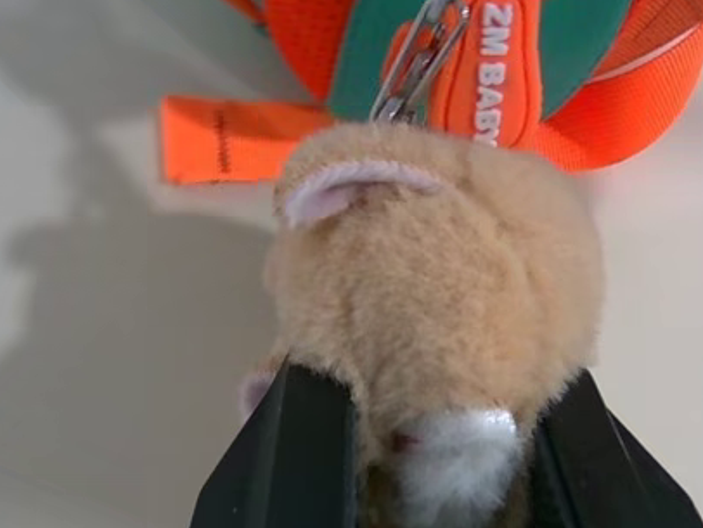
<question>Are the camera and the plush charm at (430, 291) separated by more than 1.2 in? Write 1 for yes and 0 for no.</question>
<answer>1</answer>
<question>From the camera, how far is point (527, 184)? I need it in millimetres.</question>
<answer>77 mm.</answer>
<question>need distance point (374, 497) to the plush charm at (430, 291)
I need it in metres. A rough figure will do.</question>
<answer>0.02 m.</answer>
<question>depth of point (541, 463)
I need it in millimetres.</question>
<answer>66 mm.</answer>
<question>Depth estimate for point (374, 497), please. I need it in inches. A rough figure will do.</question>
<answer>3 in.</answer>
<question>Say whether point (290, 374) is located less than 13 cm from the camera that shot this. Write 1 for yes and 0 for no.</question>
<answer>1</answer>
